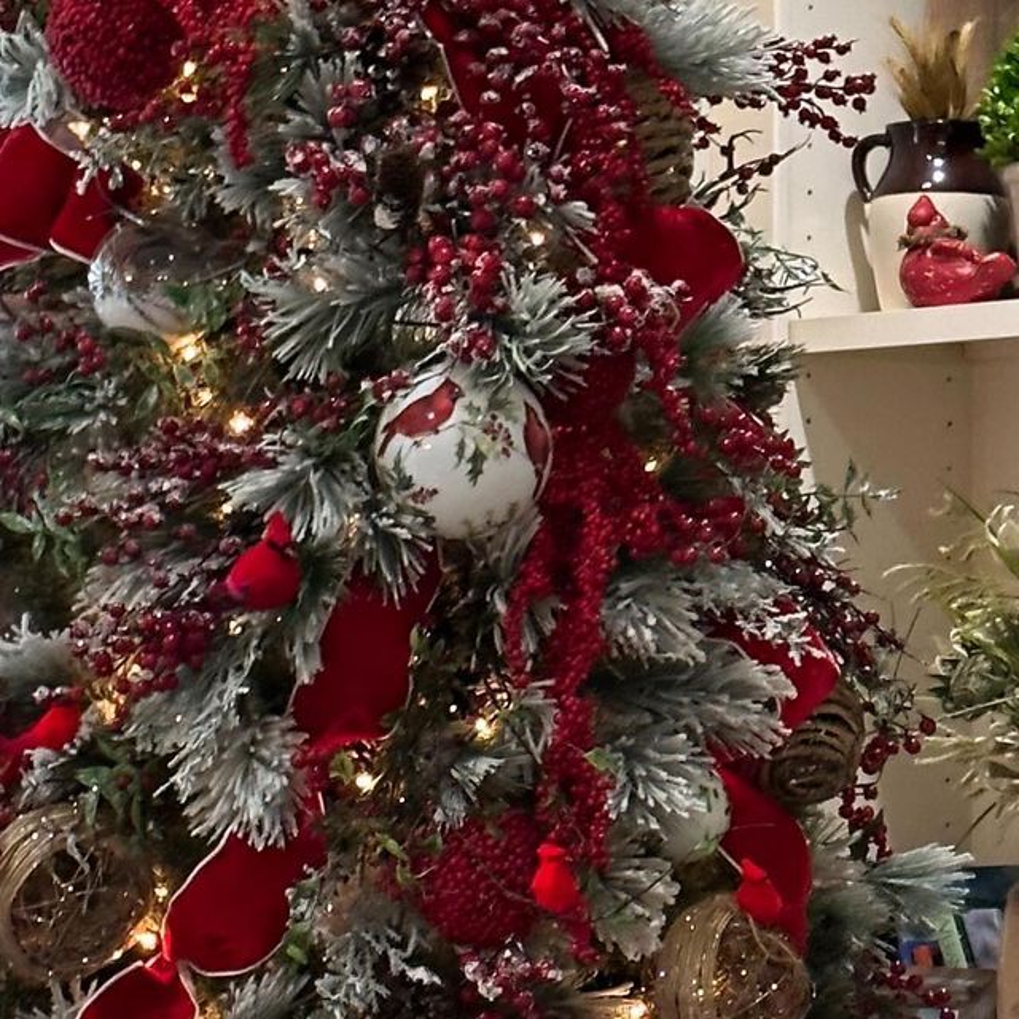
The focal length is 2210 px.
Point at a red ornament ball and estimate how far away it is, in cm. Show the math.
Location: (483, 881)
Opposite edges: (452, 941), (519, 812)
Apparent span = √((519 − 452)² + (941 − 812)²) = 145 px
Physical span ≈ 9.8 cm
Distance from the camera = focal length × physical span ÷ apparent span = 2210 × 9.8 ÷ 145 = 149.4 cm
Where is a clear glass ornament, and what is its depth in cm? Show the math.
Location: (153, 276)
Opposite edges: (94, 304), (220, 242)
Apparent span = √((220 − 94)² + (304 − 242)²) = 140 px
Physical span ≈ 10.0 cm
Distance from the camera = focal length × physical span ÷ apparent span = 2210 × 10.0 ÷ 140 = 157.9 cm
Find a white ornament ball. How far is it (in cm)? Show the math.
Location: (467, 449)
Opposite edges: (390, 403), (540, 494)
Apparent span = √((540 − 390)² + (494 − 403)²) = 175 px
Physical span ≈ 11.2 cm
Distance from the camera = focal length × physical span ÷ apparent span = 2210 × 11.2 ÷ 175 = 141.4 cm
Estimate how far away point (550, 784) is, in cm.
147.9
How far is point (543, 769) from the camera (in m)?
1.490
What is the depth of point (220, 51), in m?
1.480
